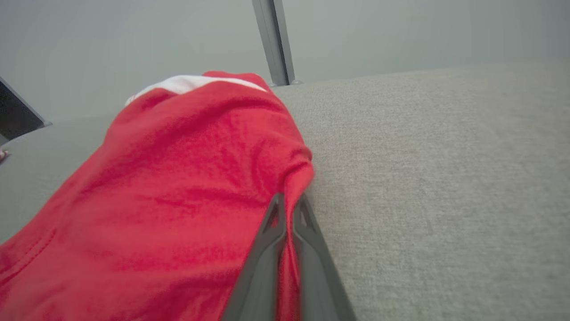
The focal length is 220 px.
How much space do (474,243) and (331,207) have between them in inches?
2.64

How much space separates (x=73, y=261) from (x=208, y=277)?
7.0 centimetres

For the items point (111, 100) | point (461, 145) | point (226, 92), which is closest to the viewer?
point (226, 92)

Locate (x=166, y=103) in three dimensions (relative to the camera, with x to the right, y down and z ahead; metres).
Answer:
(-0.063, -0.040, 0.116)

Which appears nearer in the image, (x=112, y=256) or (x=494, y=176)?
(x=112, y=256)

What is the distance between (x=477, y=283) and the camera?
8.7 cm

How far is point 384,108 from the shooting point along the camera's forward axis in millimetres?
191

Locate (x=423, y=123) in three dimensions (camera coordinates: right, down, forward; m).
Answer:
(0.105, -0.042, 0.166)

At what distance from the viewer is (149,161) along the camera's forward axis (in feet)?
0.363

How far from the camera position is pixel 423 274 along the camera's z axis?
0.304 ft

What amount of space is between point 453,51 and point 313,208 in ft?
1.907

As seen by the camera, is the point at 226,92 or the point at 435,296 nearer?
the point at 435,296

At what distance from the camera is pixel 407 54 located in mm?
496

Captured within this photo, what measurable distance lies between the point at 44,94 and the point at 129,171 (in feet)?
3.463

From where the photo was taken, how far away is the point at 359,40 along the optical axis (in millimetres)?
492

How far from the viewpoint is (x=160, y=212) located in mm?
103

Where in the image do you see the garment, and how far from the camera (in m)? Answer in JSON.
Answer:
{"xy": [178, 178], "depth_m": 0.108}

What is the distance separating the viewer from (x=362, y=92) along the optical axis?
0.226 m
